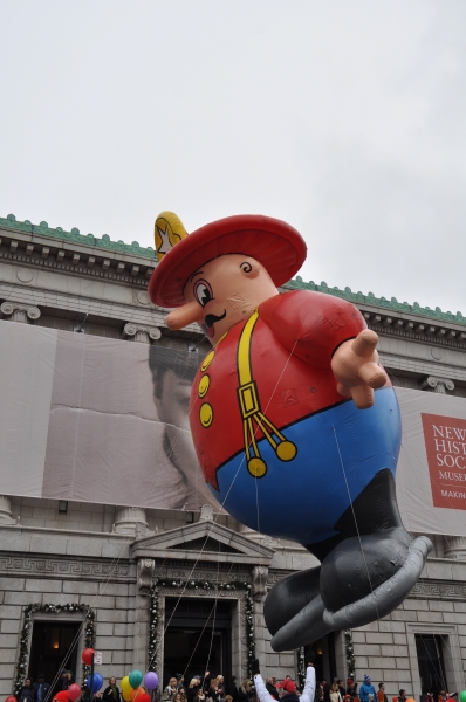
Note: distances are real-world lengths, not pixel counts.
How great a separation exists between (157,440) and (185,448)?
0.89 meters

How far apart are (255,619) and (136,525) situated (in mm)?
4151

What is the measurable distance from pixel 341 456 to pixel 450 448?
1831cm

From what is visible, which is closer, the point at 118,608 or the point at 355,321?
the point at 355,321

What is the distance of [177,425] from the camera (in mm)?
20953

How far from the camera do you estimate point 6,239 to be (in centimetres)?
2088

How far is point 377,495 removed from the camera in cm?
574

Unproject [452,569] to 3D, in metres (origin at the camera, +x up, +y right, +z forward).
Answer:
(-7.32, 7.36, 23.50)

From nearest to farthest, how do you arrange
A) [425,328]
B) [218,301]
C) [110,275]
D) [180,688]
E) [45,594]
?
[218,301] → [180,688] → [45,594] → [110,275] → [425,328]

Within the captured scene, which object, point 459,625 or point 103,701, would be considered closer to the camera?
point 103,701

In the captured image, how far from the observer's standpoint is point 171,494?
19.8 meters

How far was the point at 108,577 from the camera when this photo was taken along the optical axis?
18672 millimetres

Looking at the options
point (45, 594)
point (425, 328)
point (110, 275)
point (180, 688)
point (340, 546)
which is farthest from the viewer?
point (425, 328)

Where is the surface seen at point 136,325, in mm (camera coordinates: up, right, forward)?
(800, -3068, 22266)

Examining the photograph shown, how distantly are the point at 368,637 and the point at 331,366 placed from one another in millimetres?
18229

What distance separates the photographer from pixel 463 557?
24.2m

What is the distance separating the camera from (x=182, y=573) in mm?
19062

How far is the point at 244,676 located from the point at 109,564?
4.60 meters

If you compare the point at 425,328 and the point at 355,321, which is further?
the point at 425,328

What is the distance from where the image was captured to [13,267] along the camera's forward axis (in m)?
21.2

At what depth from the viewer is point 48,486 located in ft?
60.8

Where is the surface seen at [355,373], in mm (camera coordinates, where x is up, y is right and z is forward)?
(-173, 928, 5316)

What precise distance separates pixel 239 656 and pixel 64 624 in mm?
4678
